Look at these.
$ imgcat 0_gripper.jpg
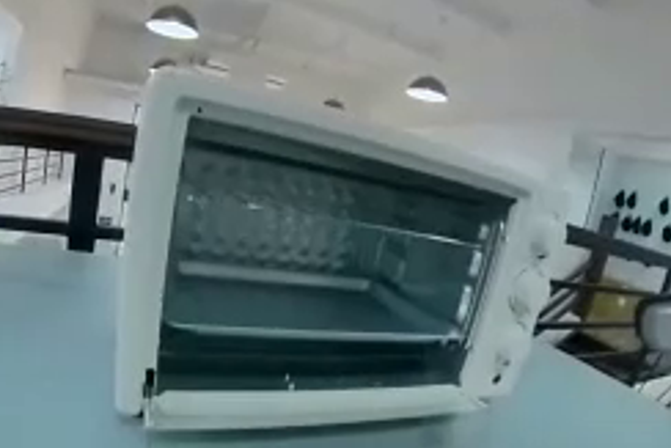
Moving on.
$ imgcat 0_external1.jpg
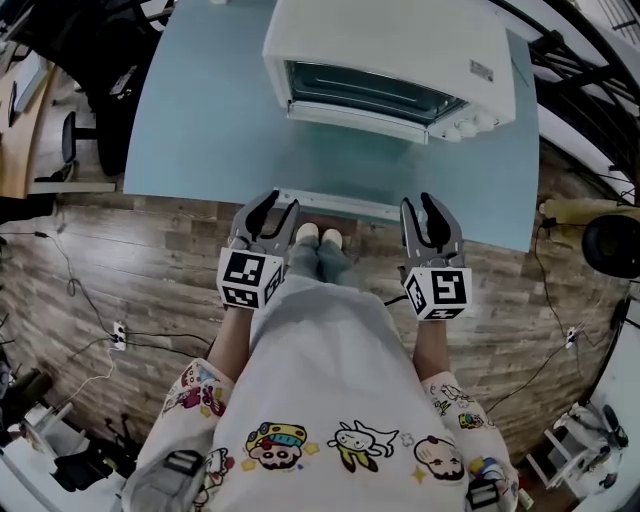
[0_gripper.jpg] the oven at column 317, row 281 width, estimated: 0.246m
